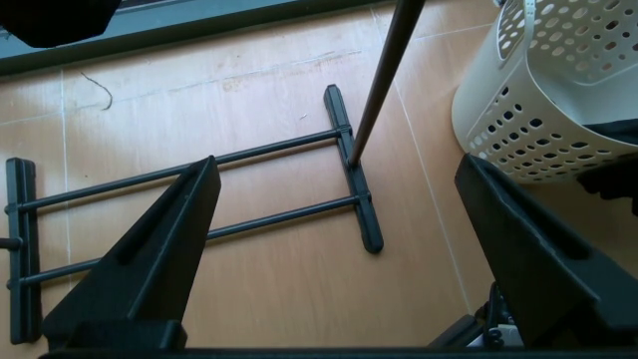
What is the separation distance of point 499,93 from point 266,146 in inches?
18.96

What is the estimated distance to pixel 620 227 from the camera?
0.722m

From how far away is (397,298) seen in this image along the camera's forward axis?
27.24 inches

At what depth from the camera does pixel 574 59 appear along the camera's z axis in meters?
0.747

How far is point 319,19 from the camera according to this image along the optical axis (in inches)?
34.35

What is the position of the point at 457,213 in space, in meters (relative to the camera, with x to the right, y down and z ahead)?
(0.325, 0.075, 0.737)

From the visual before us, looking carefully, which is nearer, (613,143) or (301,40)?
(613,143)

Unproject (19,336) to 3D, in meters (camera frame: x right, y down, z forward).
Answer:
(-0.602, 0.318, 0.662)

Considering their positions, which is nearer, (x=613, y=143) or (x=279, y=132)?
(x=613, y=143)

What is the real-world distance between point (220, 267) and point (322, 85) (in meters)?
0.499

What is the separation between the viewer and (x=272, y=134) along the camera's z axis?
787 millimetres

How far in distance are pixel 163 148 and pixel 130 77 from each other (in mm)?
224

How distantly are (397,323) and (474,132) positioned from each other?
431mm

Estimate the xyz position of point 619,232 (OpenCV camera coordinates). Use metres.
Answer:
(0.684, 0.116, 0.719)

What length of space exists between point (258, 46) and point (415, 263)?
0.664 metres

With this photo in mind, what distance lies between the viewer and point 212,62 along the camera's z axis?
2.750 ft

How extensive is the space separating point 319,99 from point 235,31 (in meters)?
0.300

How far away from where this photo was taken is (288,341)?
0.660m

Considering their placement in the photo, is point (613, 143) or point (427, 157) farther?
point (427, 157)

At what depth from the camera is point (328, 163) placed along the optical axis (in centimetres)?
76.5

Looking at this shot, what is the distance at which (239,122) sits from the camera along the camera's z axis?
79.4 centimetres
